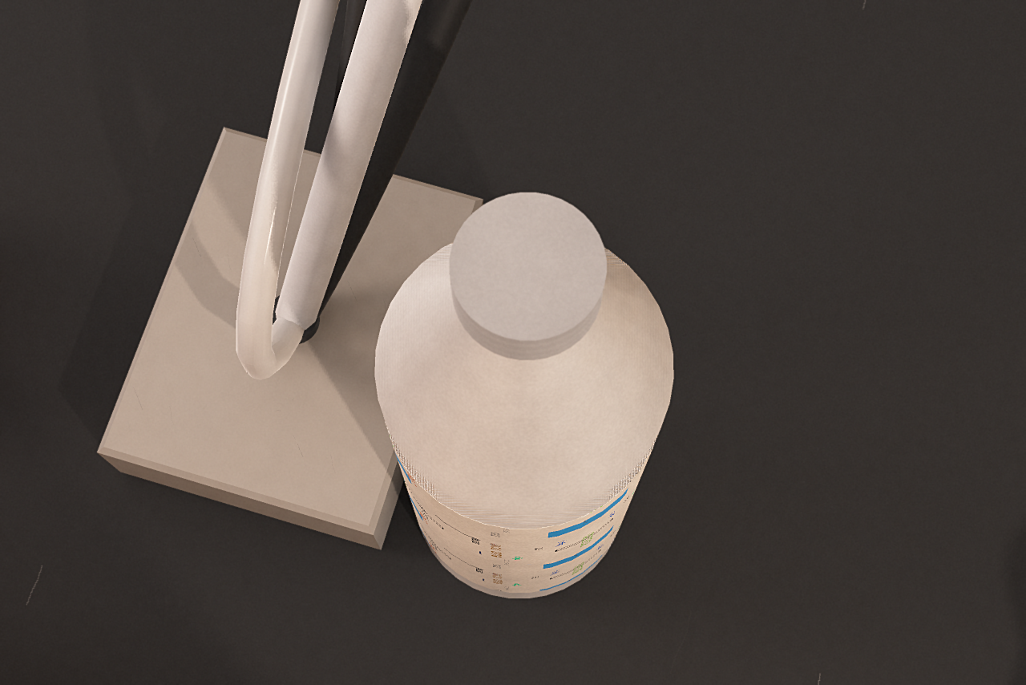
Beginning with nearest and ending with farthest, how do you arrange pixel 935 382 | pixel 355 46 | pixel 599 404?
pixel 599 404
pixel 355 46
pixel 935 382

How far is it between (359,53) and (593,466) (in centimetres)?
12.9

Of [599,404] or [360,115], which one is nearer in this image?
[599,404]

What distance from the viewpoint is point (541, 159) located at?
1.719 feet

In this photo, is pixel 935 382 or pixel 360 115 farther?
pixel 935 382

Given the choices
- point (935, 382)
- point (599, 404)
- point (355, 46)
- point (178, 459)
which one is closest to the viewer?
point (599, 404)

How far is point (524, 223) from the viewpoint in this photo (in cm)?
28.0

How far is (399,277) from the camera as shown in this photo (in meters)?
0.476

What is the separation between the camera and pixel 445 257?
33.4cm

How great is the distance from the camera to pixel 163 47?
1.761 feet

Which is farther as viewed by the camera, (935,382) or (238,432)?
(935,382)

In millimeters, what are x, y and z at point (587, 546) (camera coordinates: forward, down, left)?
(409, 57, -21)

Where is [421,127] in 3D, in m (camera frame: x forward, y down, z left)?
(0.528, -0.077, 0.033)

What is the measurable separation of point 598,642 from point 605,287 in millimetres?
195

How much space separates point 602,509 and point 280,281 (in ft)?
0.535

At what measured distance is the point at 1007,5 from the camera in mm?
543

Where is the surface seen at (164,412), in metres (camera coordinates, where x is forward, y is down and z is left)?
(0.462, 0.022, 0.110)

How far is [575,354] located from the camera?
11.77 inches

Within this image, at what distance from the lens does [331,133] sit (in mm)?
399

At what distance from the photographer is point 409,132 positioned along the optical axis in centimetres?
42.4

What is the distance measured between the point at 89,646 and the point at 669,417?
205 mm

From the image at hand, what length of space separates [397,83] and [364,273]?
8.1 cm

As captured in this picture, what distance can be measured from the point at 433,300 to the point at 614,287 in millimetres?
40
